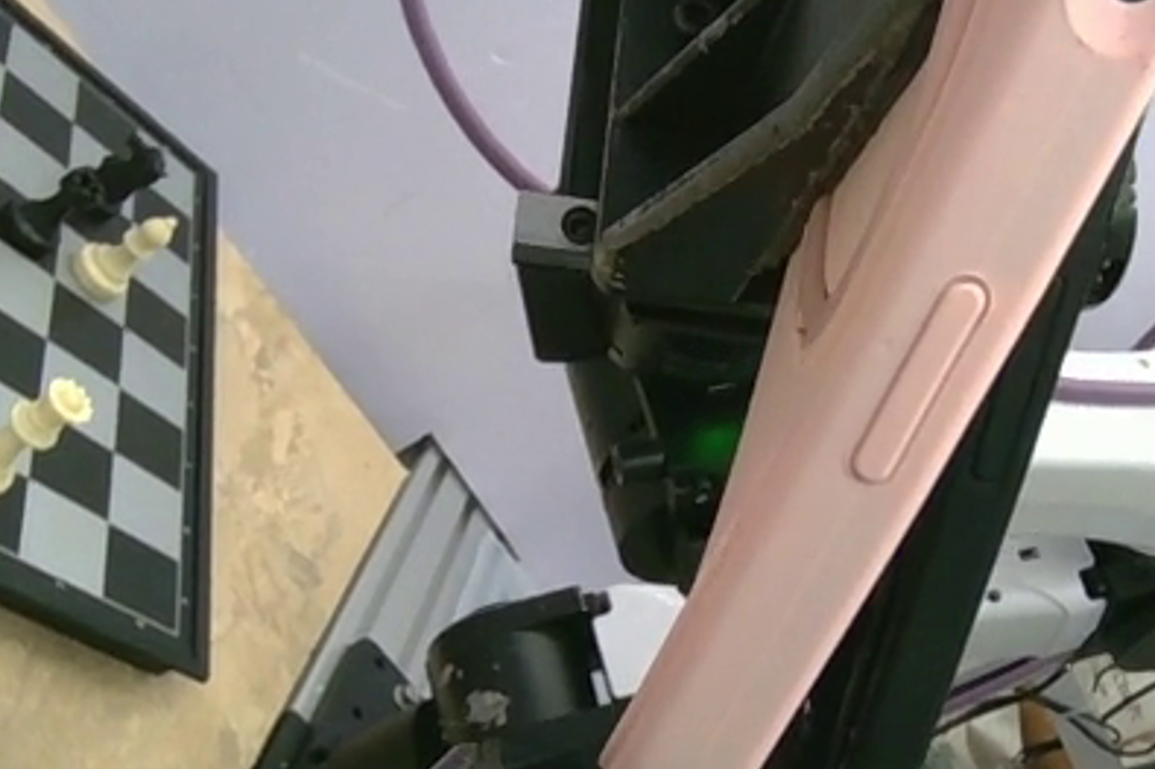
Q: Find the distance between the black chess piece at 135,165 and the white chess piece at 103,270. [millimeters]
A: Around 52 mm.
